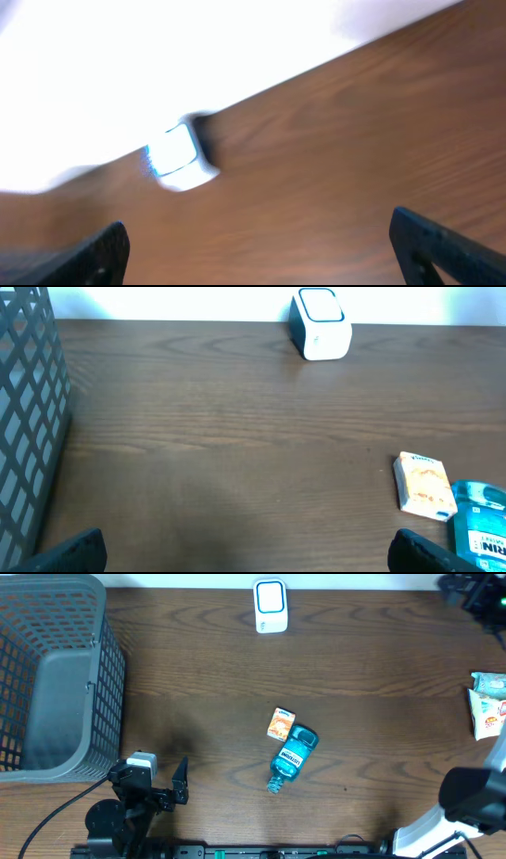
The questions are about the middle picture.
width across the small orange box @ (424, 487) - 5.8 centimeters
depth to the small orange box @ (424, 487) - 33.4 centimeters
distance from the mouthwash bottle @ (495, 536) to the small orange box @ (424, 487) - 7.4 centimeters
